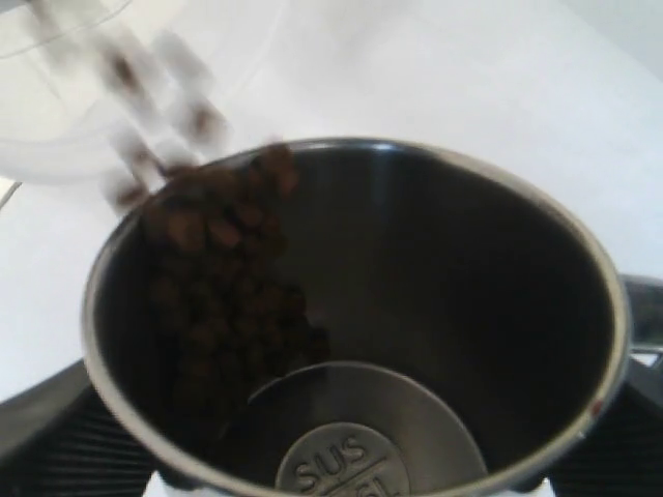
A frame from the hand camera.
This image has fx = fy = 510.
- From where this photo was taken, how far away is the tilted shiny mug at x=466, y=290? Report lengths in centimeters.
- 11.8 cm
- For my depth test, please say which of pixel x=626, y=200 and pixel x=190, y=229 is the farther object.
- pixel x=626, y=200
- I'm trying to figure out if pixel x=78, y=214 or pixel x=598, y=222 is closer to the camera. Which?
- pixel x=598, y=222
- Distance of pixel x=116, y=295 from the lens? Report lengths in centimeters.
- 8.8 cm
- How far is the tilted shiny mug at x=466, y=290 located from pixel x=626, y=200? Report lengths in centimeters.
- 19.4 cm
- How far is pixel x=418, y=72 from where the picture was taken? Report lengths in centimeters.
- 30.6 cm
